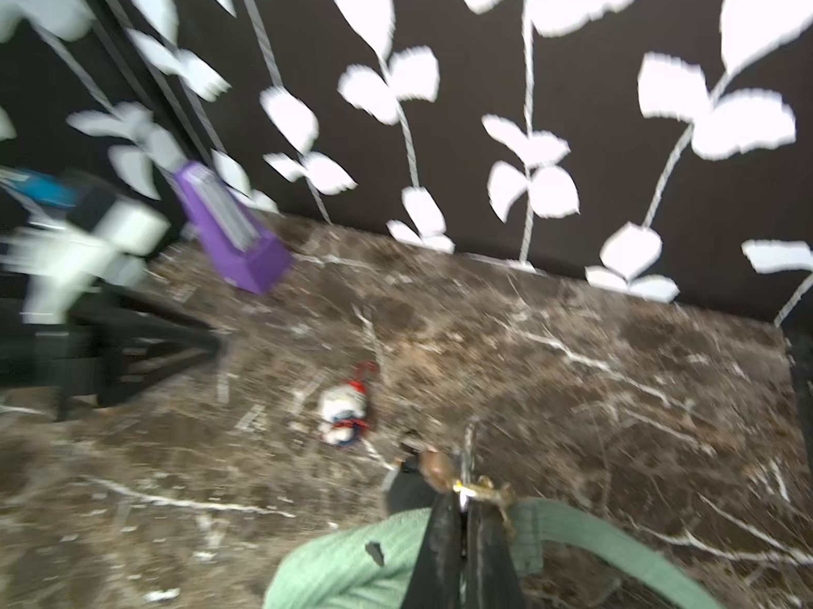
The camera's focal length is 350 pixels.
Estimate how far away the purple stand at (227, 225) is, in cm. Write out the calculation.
Real span ≈ 9.4 cm
Edges: (205, 247), (246, 208)
Span in the image = sqrt((246 - 205)^2 + (247 - 208)^2) = 57 px
Depth = focal length * real span / span in the image = 350 * 9.4 / 57 = 57.7 cm
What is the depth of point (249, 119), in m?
0.635
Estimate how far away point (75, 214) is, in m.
0.215
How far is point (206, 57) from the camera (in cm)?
57.4
